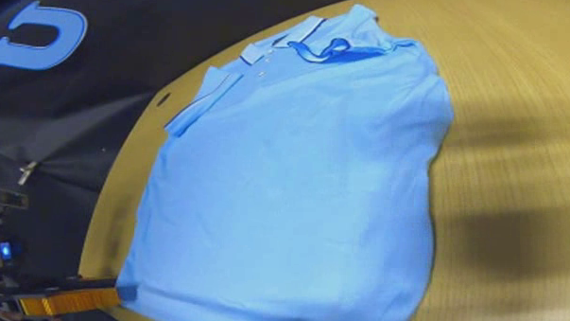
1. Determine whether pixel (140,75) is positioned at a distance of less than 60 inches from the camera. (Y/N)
Y
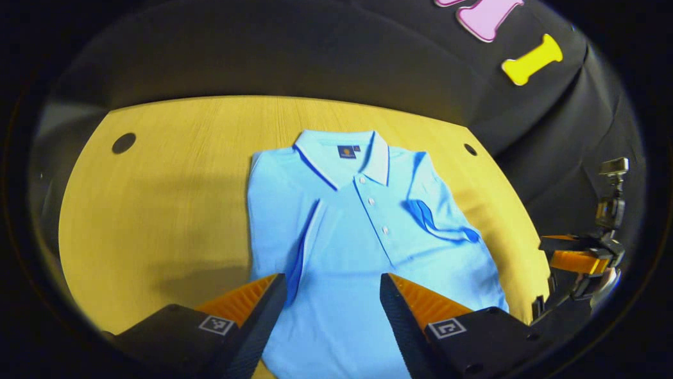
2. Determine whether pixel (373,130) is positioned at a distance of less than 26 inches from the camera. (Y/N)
Y
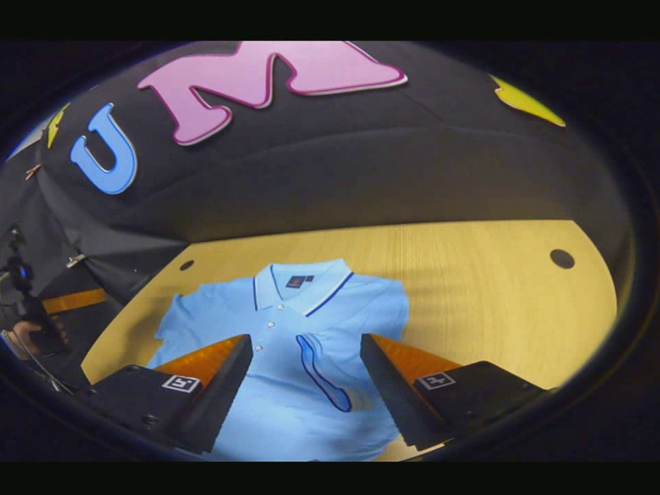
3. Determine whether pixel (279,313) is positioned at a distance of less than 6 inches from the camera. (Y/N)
N
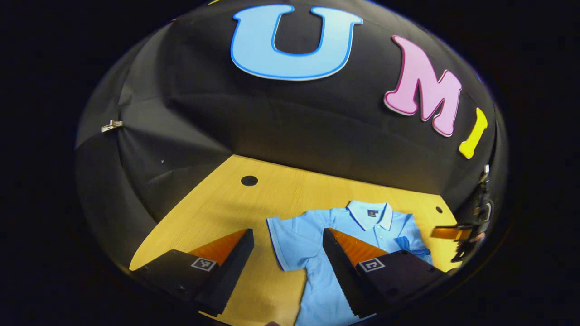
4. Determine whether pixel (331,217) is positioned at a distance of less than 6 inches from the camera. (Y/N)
N
